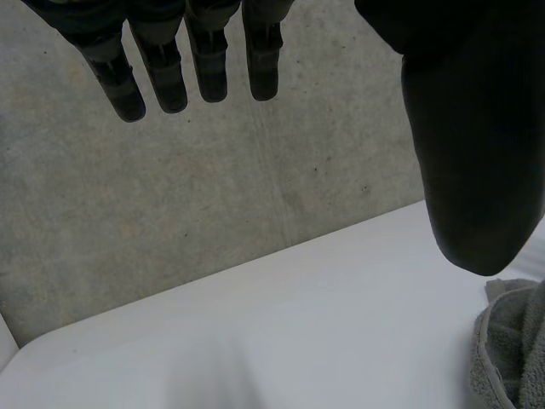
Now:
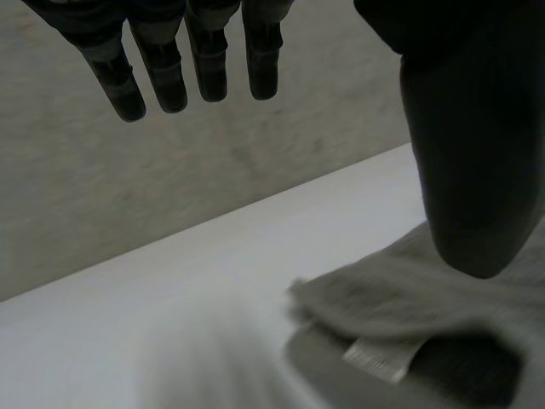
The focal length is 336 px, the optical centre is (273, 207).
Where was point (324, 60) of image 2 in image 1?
[377, 109]
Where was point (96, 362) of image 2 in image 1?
out of view
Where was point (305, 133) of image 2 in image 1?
[354, 178]
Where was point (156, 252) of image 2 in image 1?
[210, 292]
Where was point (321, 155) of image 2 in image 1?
[368, 199]
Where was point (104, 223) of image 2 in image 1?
[165, 257]
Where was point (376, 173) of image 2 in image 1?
[423, 225]
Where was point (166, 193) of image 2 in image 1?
[221, 232]
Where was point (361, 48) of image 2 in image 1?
hidden
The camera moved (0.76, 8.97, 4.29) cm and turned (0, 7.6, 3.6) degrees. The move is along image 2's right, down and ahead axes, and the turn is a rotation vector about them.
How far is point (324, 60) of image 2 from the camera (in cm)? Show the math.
In image 1: (377, 109)
Lens distortion: small
With the camera's turn undone = (377, 109) rotated by (0, -7.6, -3.6) degrees = (324, 107)
Parallax in y = 107 − 60 = 47 px
Pixels from centre = 107 − 207 = -100 px
Depth = (focal length × move down − pixels from centre × move ahead) ÷ parallax = (336 × 8.97 − (-100) × 4.29) ÷ 47 = (3013.92 − (-429)) ÷ 47 = 3442.92 ÷ 47 = 73.3 cm
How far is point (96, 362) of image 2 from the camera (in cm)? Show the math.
In image 1: out of view, so can't triangulate
Estimated depth ≈ 33.8 cm
